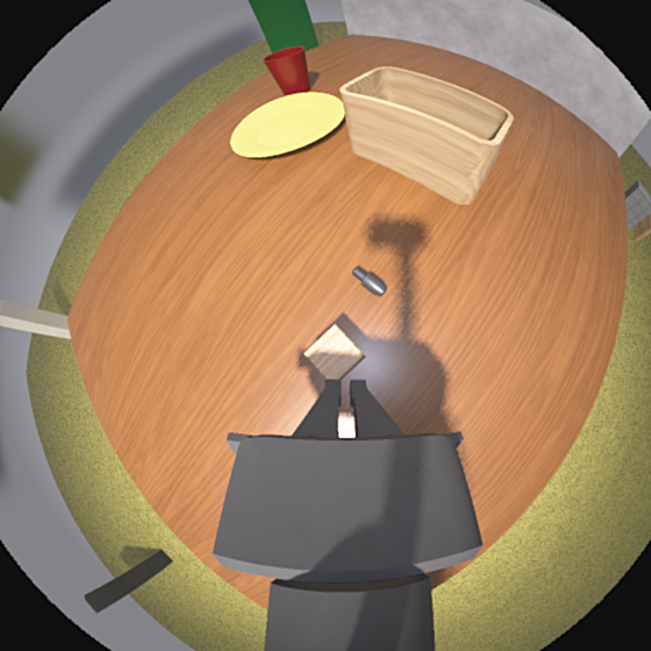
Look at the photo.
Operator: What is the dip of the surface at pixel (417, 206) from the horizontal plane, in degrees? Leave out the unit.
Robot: 0
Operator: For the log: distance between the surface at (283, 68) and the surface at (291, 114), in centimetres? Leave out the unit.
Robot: 9.7
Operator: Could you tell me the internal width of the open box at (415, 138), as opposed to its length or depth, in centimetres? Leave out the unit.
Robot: 9.1
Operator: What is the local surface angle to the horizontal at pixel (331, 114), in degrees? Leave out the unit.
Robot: 22
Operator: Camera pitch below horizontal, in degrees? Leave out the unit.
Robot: 75
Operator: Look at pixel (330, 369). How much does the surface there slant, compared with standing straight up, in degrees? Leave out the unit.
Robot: 90
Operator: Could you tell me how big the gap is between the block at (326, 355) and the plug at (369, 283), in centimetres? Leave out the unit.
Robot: 4.3
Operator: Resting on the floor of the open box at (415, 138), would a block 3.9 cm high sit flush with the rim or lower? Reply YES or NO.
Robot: YES
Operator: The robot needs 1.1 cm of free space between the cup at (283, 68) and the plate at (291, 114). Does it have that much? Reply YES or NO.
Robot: YES
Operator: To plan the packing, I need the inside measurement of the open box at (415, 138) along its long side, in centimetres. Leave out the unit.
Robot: 15.6
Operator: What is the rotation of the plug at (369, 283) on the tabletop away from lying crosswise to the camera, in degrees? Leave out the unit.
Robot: 42
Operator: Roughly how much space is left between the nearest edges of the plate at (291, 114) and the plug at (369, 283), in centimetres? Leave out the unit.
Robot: 18.3
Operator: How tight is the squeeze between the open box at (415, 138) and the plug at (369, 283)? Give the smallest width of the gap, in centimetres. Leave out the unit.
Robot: 12.9
